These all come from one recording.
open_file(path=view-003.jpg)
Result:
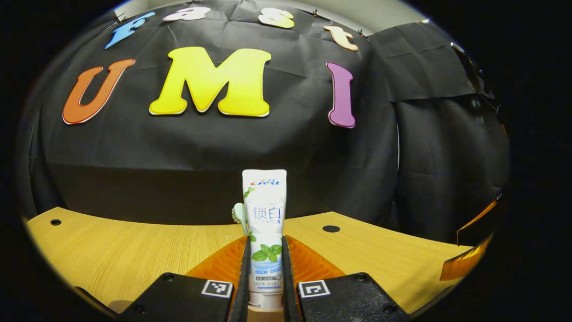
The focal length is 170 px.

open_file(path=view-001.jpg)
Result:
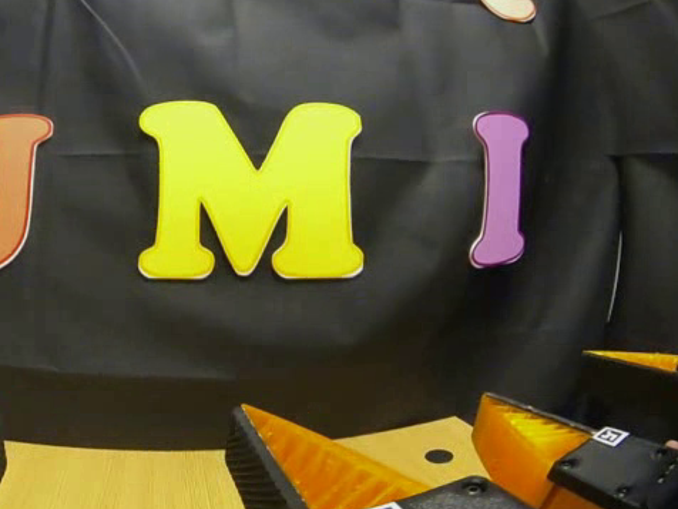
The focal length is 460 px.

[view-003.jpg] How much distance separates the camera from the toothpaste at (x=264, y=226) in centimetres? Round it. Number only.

12

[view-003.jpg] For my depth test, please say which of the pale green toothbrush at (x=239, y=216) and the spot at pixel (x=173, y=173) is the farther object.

spot at pixel (x=173, y=173)

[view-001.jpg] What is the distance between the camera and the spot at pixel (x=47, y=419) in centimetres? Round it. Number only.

56

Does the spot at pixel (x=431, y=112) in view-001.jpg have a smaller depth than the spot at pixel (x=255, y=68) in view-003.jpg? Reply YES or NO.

NO

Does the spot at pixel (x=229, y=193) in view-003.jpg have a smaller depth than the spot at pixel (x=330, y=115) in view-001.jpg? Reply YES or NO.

YES

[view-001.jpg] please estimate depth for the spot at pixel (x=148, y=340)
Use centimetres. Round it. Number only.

63

